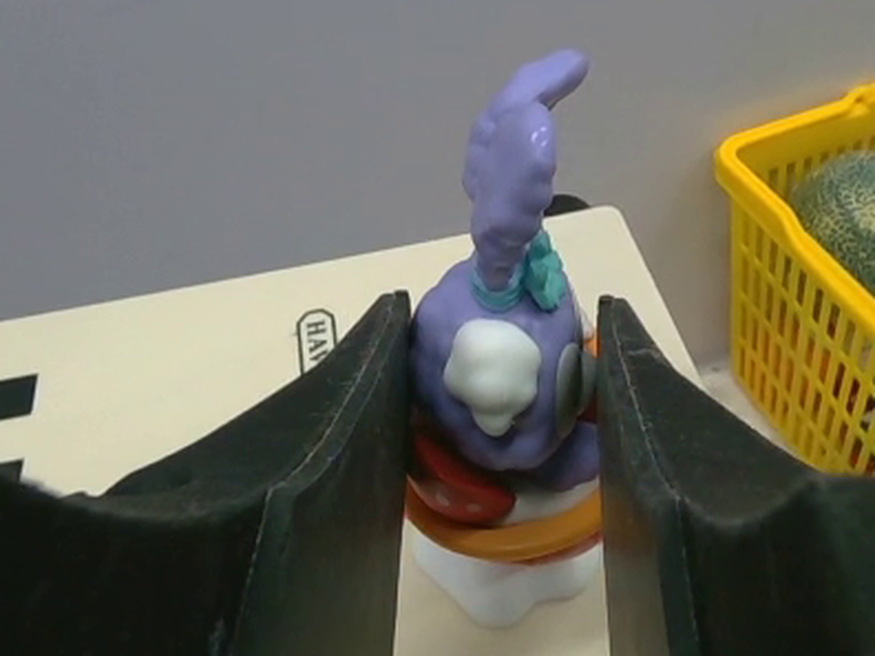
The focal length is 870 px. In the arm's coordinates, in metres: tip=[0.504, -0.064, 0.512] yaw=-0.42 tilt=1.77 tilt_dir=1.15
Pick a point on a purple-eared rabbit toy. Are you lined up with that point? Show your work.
Purple-eared rabbit toy: pixel (502, 365)
Spot straight below the gripper: (507, 318)
Offset right in the picture ≈ 0.000 m
Offset up in the picture ≈ -0.022 m
Picture right, in the arm's axes = (cos(yaw), sin(yaw)) = (cos(-0.42), sin(-0.42)) = (0.913, -0.408)
Picture up, in the arm's axes = (-sin(yaw), cos(yaw)) = (0.408, 0.913)
Move = offset right × picture right + offset up × picture up = 0.000 × (0.913, -0.408) + (-0.022) × (0.408, 0.913) = (-0.009, -0.020) m
New position = tip + move = (0.504, -0.064) + (-0.009, -0.020) = (0.495, -0.084) m
Length of the move = √((-0.009)² + (-0.020)²) = 0.022 m
Lined up (within 0.02 m)? 0.022 ≥ 0.02, so no
